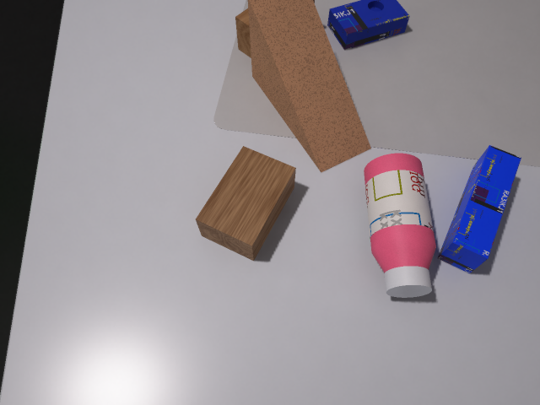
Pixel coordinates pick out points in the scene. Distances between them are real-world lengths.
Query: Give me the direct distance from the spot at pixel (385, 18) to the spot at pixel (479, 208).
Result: 8.8 inches
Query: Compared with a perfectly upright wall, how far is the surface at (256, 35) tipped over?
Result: 0°
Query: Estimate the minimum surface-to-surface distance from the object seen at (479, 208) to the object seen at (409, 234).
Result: 0.4 inches
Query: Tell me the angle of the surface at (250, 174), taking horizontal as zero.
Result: 0°
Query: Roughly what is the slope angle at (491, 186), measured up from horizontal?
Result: 0°
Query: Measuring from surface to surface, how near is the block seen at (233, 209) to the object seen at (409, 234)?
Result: 2.1 inches
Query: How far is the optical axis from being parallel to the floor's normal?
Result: 28°
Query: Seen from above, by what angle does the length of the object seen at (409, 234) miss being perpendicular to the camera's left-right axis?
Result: 2°
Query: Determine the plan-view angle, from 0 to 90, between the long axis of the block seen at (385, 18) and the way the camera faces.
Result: 69°
